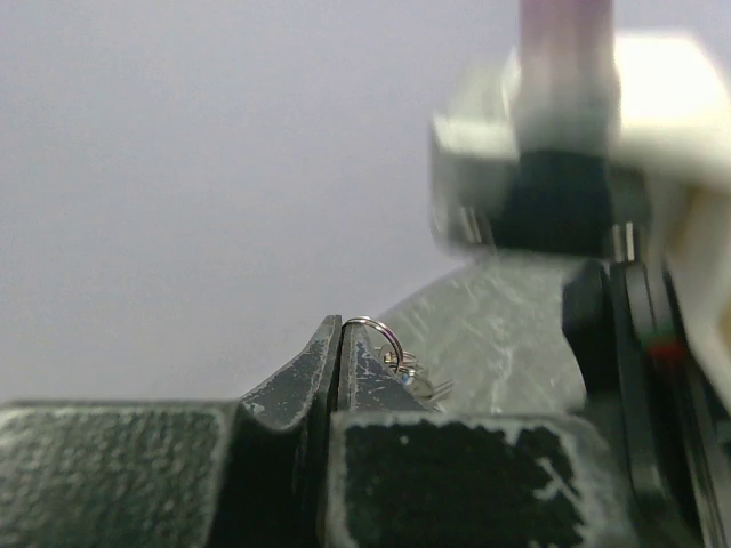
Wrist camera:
Input: How far away does point (32, 330) sit from the point where this was shot? No need to be exact. Don't use digits.
Output: forty-seven centimetres
Input: Point (430, 93) or point (93, 144): which one is farther away from the camera?
Output: point (430, 93)
Input: Pick the farther one: point (145, 130) or point (273, 201).
Output: point (273, 201)
Input: how far away is point (283, 172) from the camera in this shot
No need to be exact. Don't use digits.
Output: fifty-seven centimetres
Input: Please tell me the depth of point (561, 347) as seen from the camera. No need to be exact. Don't use digits.
Output: fifty-eight centimetres
Input: Please estimate how far point (430, 93) lies from point (32, 330). No need to be exact. Don't use digits.
Output: fifty-nine centimetres
